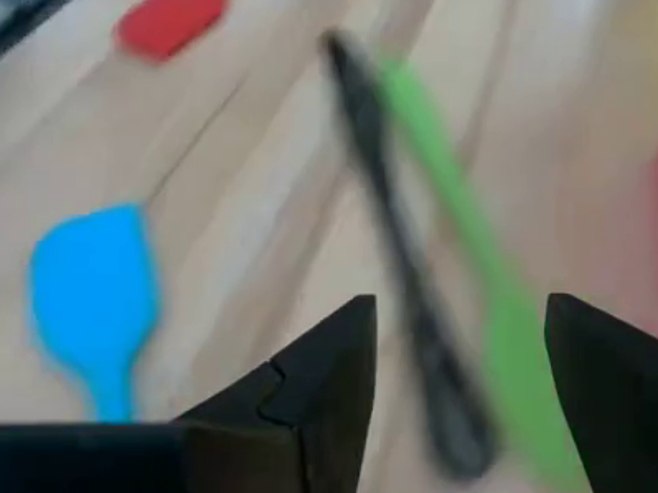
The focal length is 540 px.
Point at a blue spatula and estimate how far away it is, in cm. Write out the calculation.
Location: (93, 272)
Endpoints: (34, 324), (157, 309)
Size in the image = sqrt((157 - 34)**2 + (324 - 309)**2) = 124 px
Real size ~ 3.9 cm
Distance = focal length * real size / size in the image = 540 * 3.9 / 124 = 17.0 cm
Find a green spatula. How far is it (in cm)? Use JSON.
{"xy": [517, 368], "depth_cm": 18.3}
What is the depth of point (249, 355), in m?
0.179
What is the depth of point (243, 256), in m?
0.201
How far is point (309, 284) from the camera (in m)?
0.197
